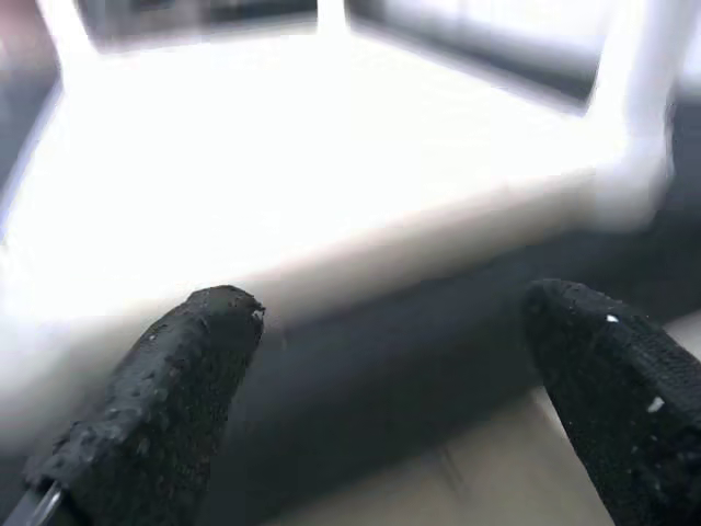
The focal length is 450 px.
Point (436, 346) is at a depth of 20.7 centimetres.
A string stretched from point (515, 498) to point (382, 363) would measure 78.9 centimetres.
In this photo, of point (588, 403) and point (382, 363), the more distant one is point (382, 363).
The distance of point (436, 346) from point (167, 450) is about 15.7 centimetres.
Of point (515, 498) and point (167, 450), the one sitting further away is point (515, 498).
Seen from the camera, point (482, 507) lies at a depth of 83.0 centimetres.
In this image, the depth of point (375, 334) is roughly 20.3 centimetres.
